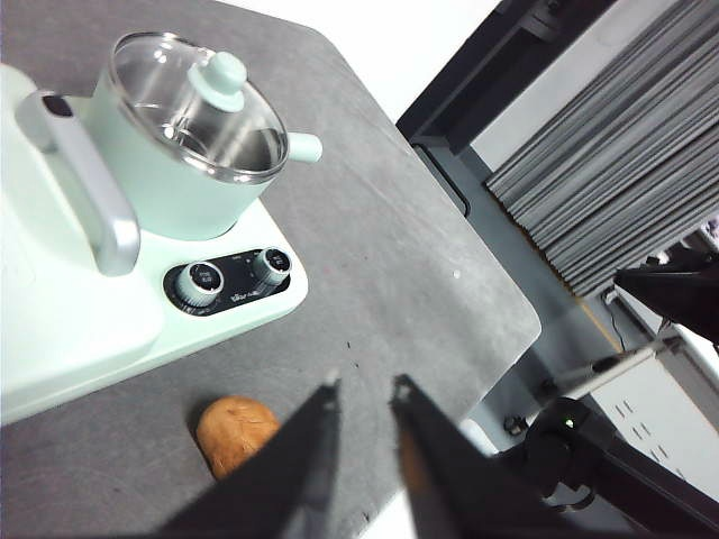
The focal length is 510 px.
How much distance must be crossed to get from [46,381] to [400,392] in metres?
0.38

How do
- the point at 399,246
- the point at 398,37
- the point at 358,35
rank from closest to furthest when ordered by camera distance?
the point at 399,246 < the point at 358,35 < the point at 398,37

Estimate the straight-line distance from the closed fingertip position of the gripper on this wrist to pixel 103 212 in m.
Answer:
0.27

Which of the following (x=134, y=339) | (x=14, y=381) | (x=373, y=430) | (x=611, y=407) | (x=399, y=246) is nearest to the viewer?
(x=14, y=381)

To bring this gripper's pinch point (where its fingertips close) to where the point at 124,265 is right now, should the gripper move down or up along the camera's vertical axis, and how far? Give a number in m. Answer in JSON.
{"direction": "up", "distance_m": 0.033}

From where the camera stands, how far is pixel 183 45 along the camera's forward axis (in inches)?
17.76

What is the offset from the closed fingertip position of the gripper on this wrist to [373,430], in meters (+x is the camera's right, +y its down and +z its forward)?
(0.005, 0.139, 0.413)

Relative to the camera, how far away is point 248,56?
838 millimetres

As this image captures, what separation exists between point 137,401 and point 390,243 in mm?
465

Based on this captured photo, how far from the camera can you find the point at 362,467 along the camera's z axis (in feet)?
1.63

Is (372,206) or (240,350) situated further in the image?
(372,206)

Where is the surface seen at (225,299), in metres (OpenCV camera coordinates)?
(-0.122, 0.025, 0.435)

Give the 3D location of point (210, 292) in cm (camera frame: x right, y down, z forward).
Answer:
(-12.5, 1.8, 40.5)

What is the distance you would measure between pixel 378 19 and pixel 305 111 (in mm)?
472

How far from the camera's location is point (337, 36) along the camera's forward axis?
45.39 inches

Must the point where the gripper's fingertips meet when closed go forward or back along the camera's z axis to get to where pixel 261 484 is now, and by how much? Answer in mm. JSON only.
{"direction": "back", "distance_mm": 46}

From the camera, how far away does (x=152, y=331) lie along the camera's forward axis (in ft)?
1.12

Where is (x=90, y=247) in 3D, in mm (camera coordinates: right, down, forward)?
(-185, -15, 343)

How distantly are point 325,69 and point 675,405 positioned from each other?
1.69 meters

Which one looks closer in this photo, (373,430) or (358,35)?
(373,430)

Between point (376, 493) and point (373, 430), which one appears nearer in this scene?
point (376, 493)

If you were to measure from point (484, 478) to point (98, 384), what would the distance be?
1.091ft

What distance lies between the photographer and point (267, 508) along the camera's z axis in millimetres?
72

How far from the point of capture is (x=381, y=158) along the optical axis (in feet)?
3.09

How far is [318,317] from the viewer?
0.59 m

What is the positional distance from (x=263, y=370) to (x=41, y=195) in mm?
240

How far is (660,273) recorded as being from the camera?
1.345 feet
